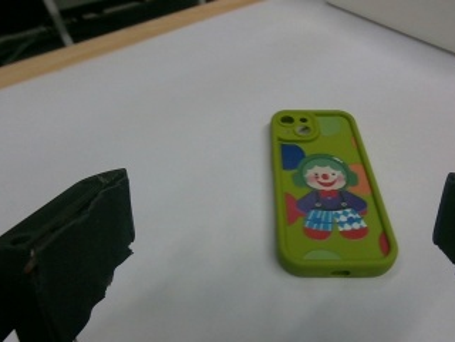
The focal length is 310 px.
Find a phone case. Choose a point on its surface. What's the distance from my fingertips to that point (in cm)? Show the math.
Where the fingertips would meet: at (282, 189), depth ≈ 11.2 cm
Phone case: at (334, 238), depth ≈ 19.5 cm
Ahead = object depth − fingertip depth = 19.5 − 11.2 = 8.3 cm
Right of the fingertips ≈ 4.1 cm
Down from the fingertips ≈ 3.6 cm
Total distance = √(ahead² + right² + down²) = √(8.3² + 4.1² + 3.6²) = 9.9 cm
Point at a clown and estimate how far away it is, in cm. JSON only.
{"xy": [329, 205], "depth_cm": 21.2}
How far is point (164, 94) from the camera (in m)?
0.314
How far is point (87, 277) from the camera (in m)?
0.070
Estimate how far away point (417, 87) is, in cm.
32.2
